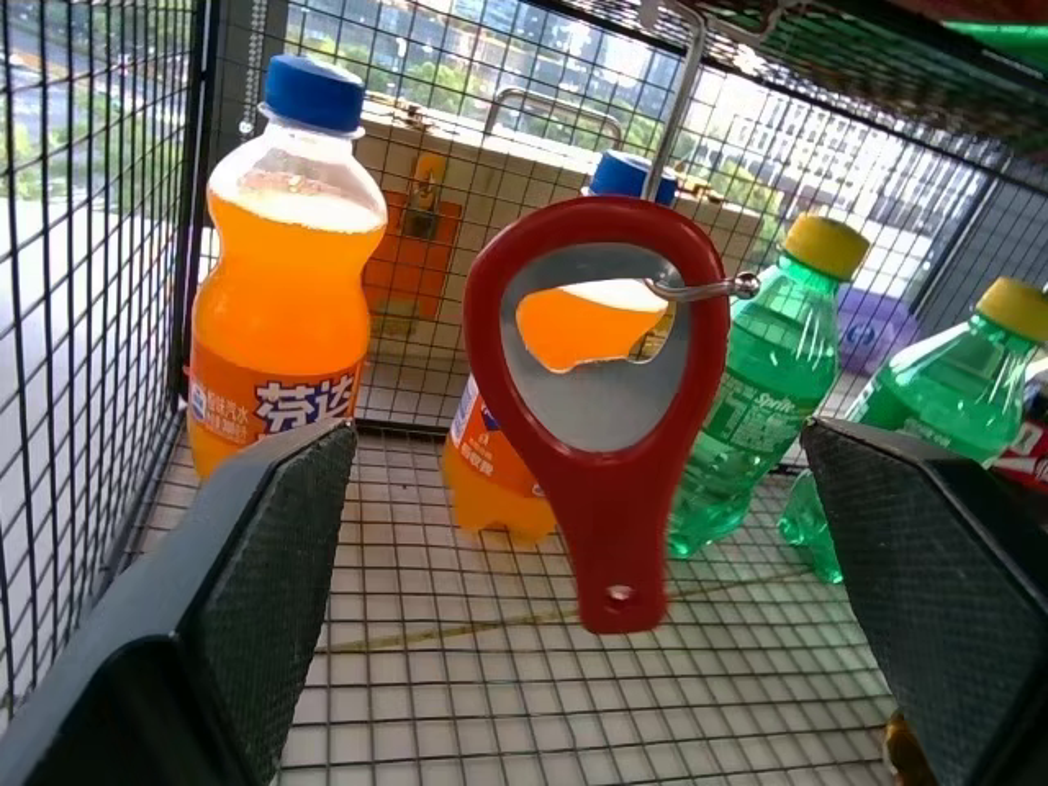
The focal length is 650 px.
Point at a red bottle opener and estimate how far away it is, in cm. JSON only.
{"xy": [601, 433], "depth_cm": 12.1}
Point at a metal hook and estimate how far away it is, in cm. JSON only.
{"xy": [682, 293], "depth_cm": 10.7}
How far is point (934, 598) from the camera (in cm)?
7.0
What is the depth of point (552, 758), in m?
0.20
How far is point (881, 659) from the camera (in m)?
0.08
